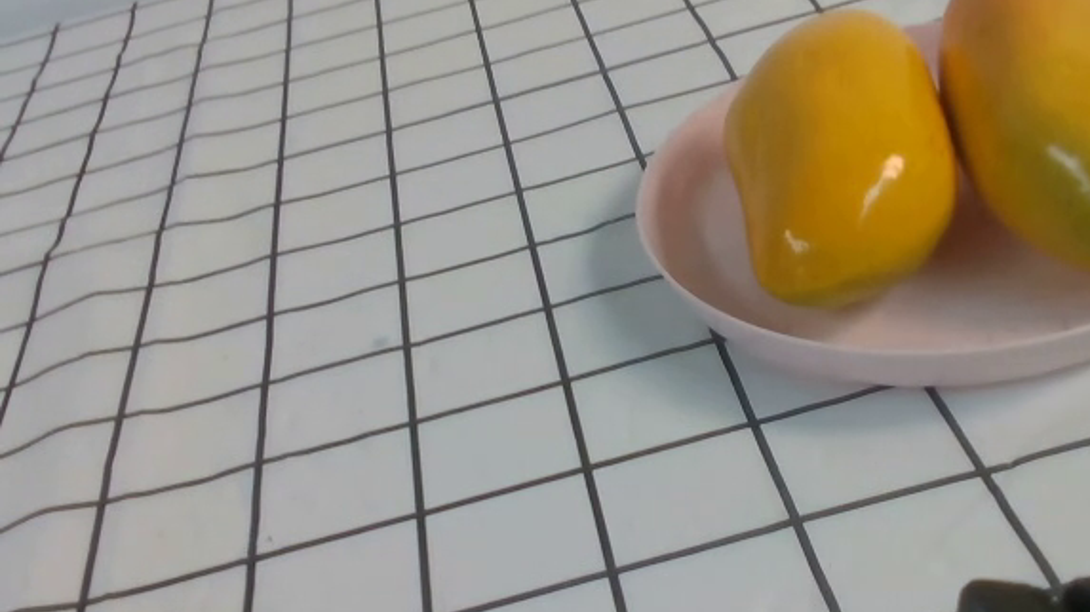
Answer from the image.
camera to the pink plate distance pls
about 330 millimetres
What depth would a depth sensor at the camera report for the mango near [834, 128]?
about 318 millimetres
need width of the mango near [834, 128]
about 61 millimetres
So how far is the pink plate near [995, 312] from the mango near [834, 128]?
about 71 millimetres
